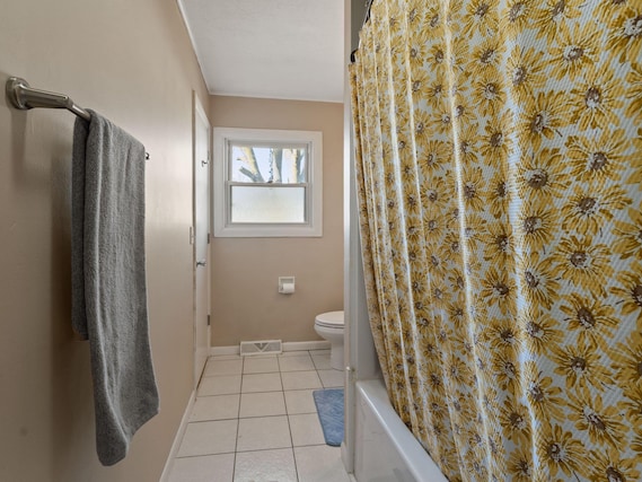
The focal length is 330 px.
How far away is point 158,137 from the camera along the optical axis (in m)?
1.44

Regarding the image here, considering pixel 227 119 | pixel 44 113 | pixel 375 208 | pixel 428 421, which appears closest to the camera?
pixel 44 113

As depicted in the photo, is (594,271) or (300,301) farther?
(300,301)

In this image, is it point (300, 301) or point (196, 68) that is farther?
point (300, 301)

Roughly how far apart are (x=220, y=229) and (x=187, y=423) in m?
1.58

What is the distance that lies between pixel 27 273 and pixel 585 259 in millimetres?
925

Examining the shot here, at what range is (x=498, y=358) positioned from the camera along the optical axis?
0.62 metres

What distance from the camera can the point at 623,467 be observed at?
1.49 feet

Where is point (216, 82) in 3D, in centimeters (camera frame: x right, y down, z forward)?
(-89, -134, 273)

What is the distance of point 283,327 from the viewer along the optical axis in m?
3.10

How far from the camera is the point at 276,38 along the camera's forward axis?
2123mm

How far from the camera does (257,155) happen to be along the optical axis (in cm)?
309

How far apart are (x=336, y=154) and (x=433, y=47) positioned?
2.41 meters

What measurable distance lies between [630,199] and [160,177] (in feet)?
5.00

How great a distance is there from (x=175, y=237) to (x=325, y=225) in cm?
167

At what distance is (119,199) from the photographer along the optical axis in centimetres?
76

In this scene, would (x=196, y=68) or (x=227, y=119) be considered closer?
(x=196, y=68)

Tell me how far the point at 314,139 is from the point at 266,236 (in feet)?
3.35

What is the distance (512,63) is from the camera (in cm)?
55

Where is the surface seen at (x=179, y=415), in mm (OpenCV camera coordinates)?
(-794, 982, 1795)

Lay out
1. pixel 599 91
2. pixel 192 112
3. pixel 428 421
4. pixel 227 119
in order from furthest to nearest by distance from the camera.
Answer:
pixel 227 119, pixel 192 112, pixel 428 421, pixel 599 91

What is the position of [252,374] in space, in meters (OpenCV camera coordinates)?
(-0.56, 1.08, 2.63)

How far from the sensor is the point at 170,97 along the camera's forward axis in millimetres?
1628
